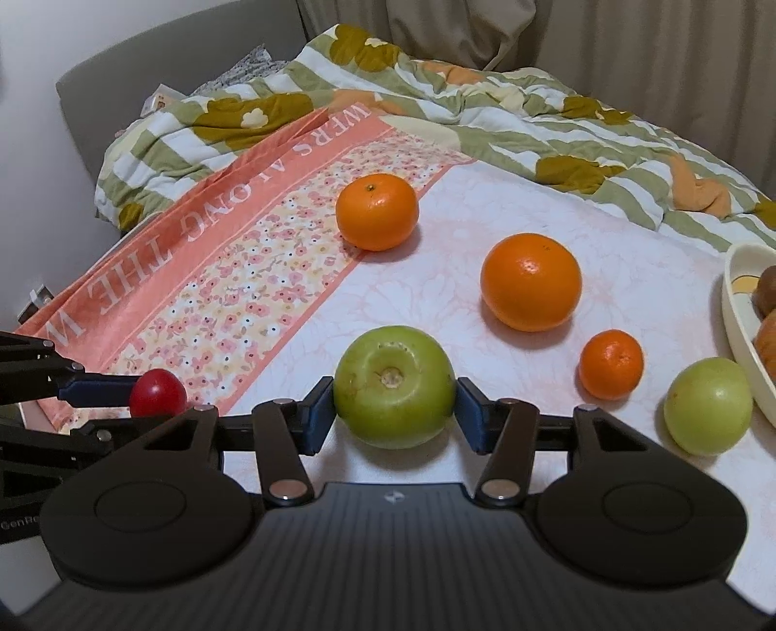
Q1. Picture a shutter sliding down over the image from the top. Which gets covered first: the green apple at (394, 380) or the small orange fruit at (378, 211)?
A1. The small orange fruit

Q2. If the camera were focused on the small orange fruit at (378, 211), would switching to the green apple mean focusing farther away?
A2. No

